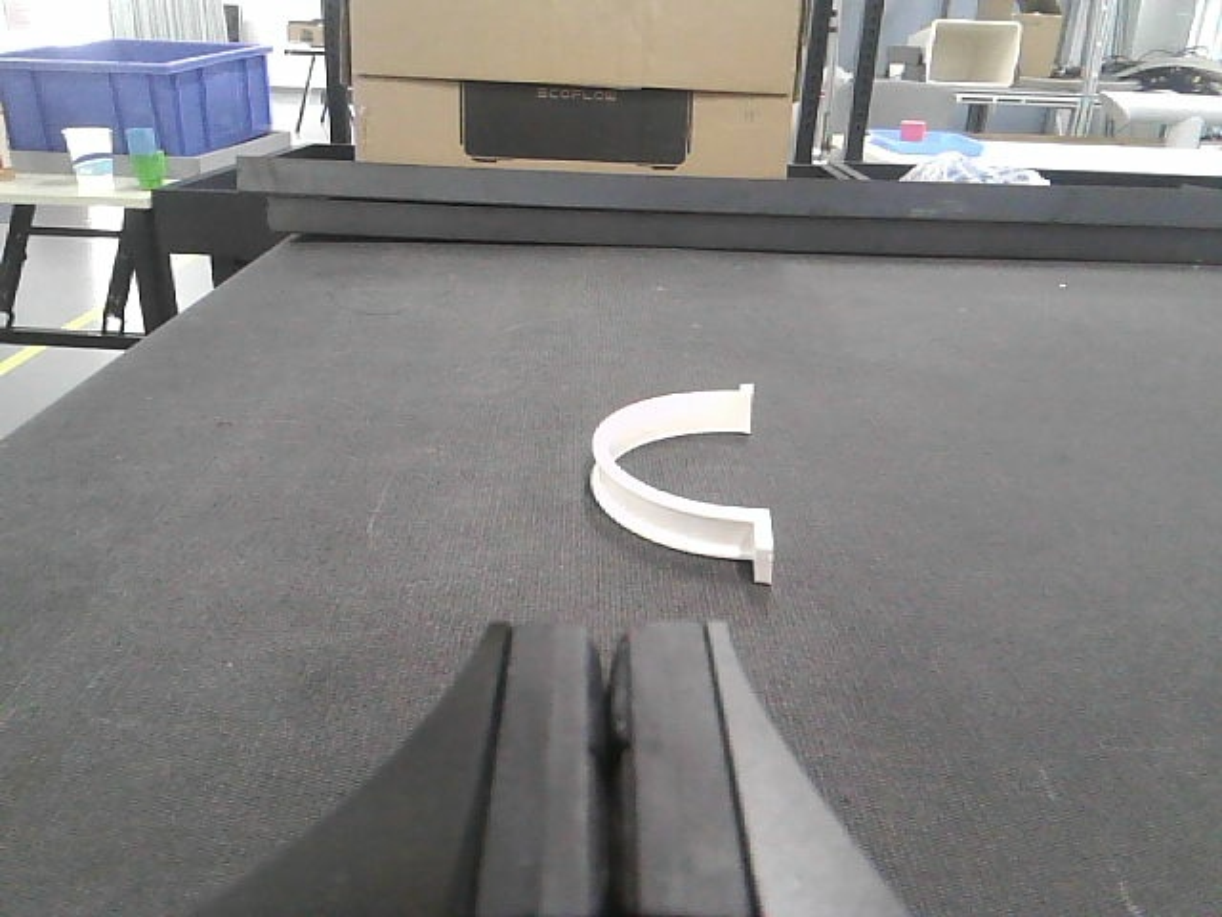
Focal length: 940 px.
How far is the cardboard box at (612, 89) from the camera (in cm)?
100.6
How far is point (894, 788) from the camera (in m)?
0.32
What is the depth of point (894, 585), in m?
0.44
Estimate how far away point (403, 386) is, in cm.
64.8
